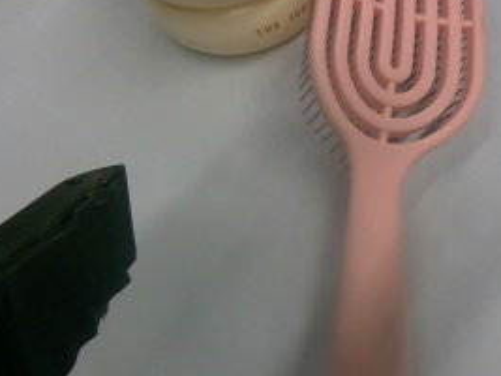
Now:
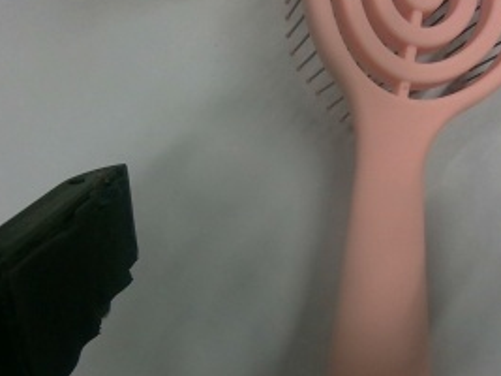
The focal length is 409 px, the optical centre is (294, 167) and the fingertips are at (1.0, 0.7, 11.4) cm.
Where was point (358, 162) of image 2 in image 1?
[350, 189]
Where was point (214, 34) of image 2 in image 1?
[244, 99]
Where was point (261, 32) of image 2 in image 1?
[280, 98]
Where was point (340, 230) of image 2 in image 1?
[340, 246]
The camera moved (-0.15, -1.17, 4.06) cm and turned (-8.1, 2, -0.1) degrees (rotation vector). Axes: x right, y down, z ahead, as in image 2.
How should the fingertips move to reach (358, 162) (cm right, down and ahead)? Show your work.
In image 1: (350, 189)
Lens distortion: small
With the camera's turn undone = (350, 189) rotated by (8.1, -2, 0.1) degrees = (336, 131)
Shift in y = 131 - 162 = -31 px
Pixels from centre = 131 - 167 = -36 px
Depth = (focal length · move down - pixels from centre · move ahead) / shift = (409 · (-1.17) - (-36) · 4.06) / (-31) = (-478.53 - (-146.16)) / (-31) = -332.37 / (-31) = 10.7 cm
Right of the camera = (x - centre x) · depth / focal length = (358 - 294) · 10.7 / 409 = 1.7 cm
Down from the camera = (y - centre y) · depth / focal length = (162 - 167) · 10.7 / 409 = -0.1 cm
Offset = (right, down, depth) - fingertips = (1.7, -0.1, 10.7) - (1.0, 0.7, 11.4) = (0.7, -0.8, -0.7) cm
Is that point where the fingertips would close? maybe
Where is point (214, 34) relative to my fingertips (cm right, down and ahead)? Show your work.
In image 1: (244, 99)
Lens distortion: small
With the camera's turn undone = (244, 99) rotated by (8.1, -2, 0.1) degrees = (228, 37)
Shift in x = 228 - 214 = 14 px
Pixels from centre = 228 - 294 = -66 px
Depth = (focal length · move right - pixels from centre · move ahead) / shift = (409 · (-0.15) - (-66) · 4.06) / 14 = (-61.35 - (-267.96)) / 14 = 206.61 / 14 = 14.8 cm
Right of the camera = (x - centre x) · depth / focal length = (214 - 294) · 14.8 / 409 = -2.9 cm
Down from the camera = (y - centre y) · depth / focal length = (34 - 167) · 14.8 / 409 = -4.8 cm
Offset = (right, down, depth) - fingertips = (-2.9, -4.8, 14.8) - (1.0, 0.7, 11.4) = (-3.9, -5.5, 3.4) cm
Is that point where the fingertips would close? no
